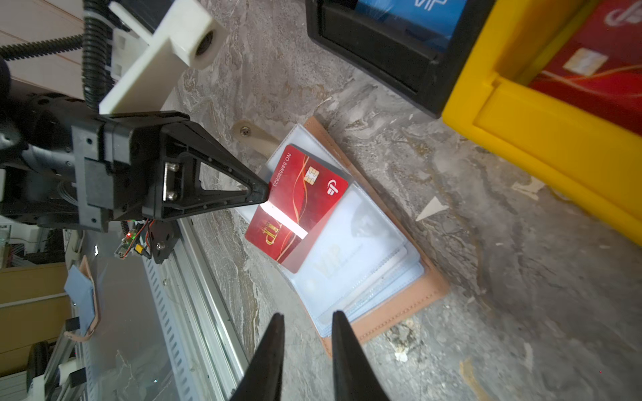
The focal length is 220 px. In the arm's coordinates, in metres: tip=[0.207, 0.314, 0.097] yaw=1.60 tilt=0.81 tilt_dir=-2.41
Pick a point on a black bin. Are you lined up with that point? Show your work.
Black bin: at (382, 52)
Where the gripper would land if lowered straight down: (368, 288)
Gap right in the image ≈ 0.022 m
Gap up in the image ≈ 0.136 m
Image right, in the arm's axes = (cos(yaw), sin(yaw)) = (cos(1.60), sin(1.60)) = (-0.029, 1.000)
Image up, in the arm's axes = (-sin(yaw), cos(yaw)) = (-1.000, -0.029)
Move = gap right × image right + gap up × image up = 0.022 × (-0.029, 1.000) + 0.136 × (-1.000, -0.029) = (-0.137, 0.018) m
Goal = tip + move = (0.207, 0.314) + (-0.137, 0.018) = (0.070, 0.332) m
Length of the move = √((-0.137)² + 0.018²) = 0.138 m
Lined up (within 0.02 m)? 0.138 ≥ 0.02, so no
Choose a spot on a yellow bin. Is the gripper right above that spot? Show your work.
Yellow bin: at (539, 139)
Where the gripper would land if lowered straight down: (368, 288)
Gap right in the image ≈ 0.084 m
Gap up in the image ≈ 0.073 m
Image right, in the arm's axes = (cos(yaw), sin(yaw)) = (cos(1.60), sin(1.60)) = (-0.029, 1.000)
Image up, in the arm's axes = (-sin(yaw), cos(yaw)) = (-1.000, -0.029)
Move = gap right × image right + gap up × image up = 0.084 × (-0.029, 1.000) + 0.073 × (-1.000, -0.029) = (-0.075, 0.082) m
Goal = tip + move = (0.207, 0.314) + (-0.075, 0.082) = (0.132, 0.396) m
Length of the move = √((-0.075)² + 0.082²) = 0.111 m
Lined up (within 0.02 m)? 0.111 ≥ 0.02, so no
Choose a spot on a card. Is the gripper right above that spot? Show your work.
Card: at (296, 204)
Where the gripper would land if lowered straight down: (368, 288)
Gap right in the image ≈ -0.045 m
Gap up in the image ≈ 0.054 m
Image right, in the arm's axes = (cos(yaw), sin(yaw)) = (cos(1.60), sin(1.60)) = (-0.029, 1.000)
Image up, in the arm's axes = (-sin(yaw), cos(yaw)) = (-1.000, -0.029)
Move = gap right × image right + gap up × image up = -0.045 × (-0.029, 1.000) + 0.054 × (-1.000, -0.029) = (-0.053, -0.047) m
Goal = tip + move = (0.207, 0.314) + (-0.053, -0.047) = (0.154, 0.267) m
Length of the move = √((-0.053)² + (-0.047)²) = 0.071 m
Lined up (within 0.02 m)? 0.071 ≥ 0.02, so no
